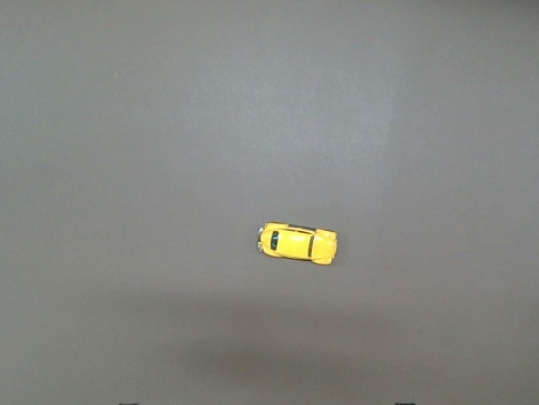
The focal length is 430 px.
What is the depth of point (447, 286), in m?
0.62
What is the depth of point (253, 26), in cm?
57.2
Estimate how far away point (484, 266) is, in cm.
62.1
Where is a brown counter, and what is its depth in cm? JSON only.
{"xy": [470, 133], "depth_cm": 59.6}
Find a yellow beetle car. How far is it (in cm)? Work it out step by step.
Location: (297, 244)
Edges: (258, 236), (336, 249)
Span in the image = √((336 − 258)² + (249 − 236)²) = 79 px
True span ≈ 10.8 cm
Depth = focal length × true span / span in the image = 430 × 10.8 / 79 = 58.8 cm
